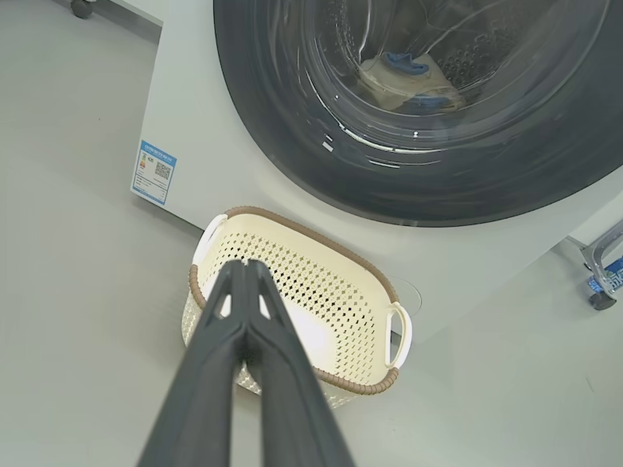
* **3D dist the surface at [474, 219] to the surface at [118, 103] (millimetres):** 795
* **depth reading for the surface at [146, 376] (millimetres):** 484
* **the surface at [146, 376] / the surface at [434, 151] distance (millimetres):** 463
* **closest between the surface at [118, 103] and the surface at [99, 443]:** surface at [99, 443]
